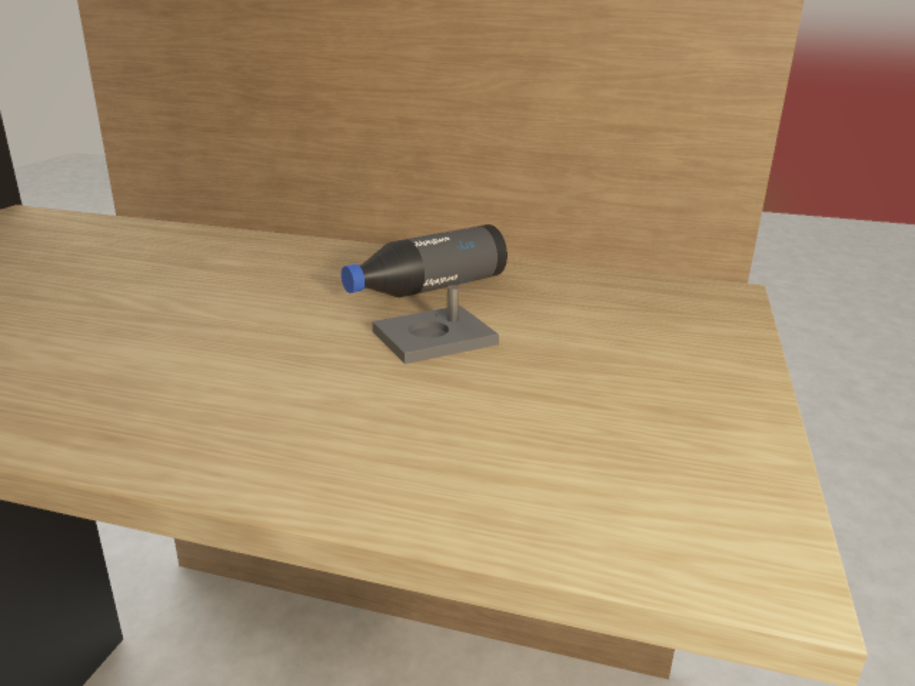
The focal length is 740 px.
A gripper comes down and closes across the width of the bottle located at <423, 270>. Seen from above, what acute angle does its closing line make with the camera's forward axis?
35°.
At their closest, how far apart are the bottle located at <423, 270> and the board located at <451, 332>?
5.1 centimeters.
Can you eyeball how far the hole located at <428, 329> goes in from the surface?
0.7 centimeters.
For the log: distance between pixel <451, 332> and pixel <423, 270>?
11.5 centimeters.
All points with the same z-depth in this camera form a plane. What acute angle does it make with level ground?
65°.
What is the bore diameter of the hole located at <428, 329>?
4.1 centimeters.
